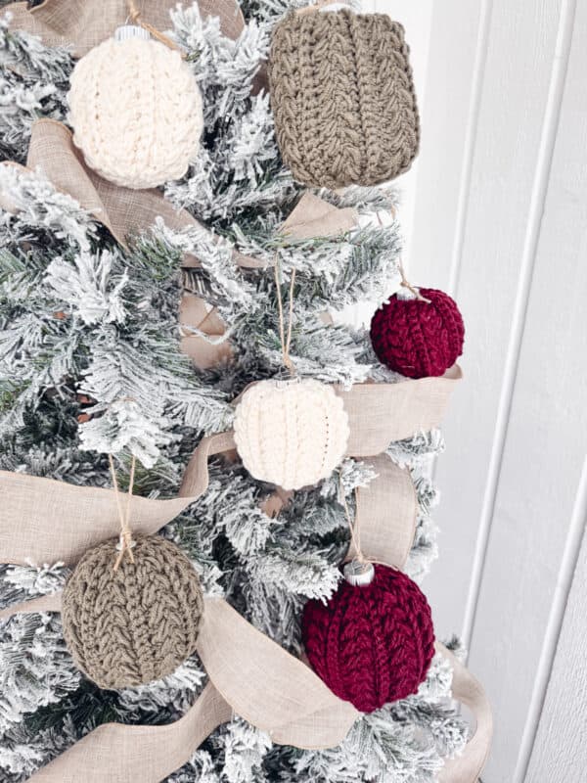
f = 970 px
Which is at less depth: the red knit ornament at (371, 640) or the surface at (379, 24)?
The surface at (379, 24).
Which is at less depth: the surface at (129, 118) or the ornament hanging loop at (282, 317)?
The surface at (129, 118).
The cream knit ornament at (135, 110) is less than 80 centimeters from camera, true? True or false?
True.
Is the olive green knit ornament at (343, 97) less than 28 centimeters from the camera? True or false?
False.
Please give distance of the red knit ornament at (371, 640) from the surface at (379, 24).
41.1 centimeters.
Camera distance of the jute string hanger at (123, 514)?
64.1 centimeters.
